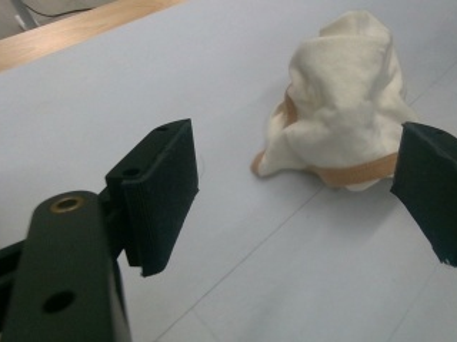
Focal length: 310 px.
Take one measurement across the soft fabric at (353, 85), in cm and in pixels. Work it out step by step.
Actual size ≈ 10.8 cm
Endpoints: (320, 176), (378, 21)
Size in pixels = √((378 - 320)² + (176 - 21)²) = 165 px
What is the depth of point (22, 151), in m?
0.238
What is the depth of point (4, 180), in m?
0.221
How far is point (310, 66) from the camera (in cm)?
19.6
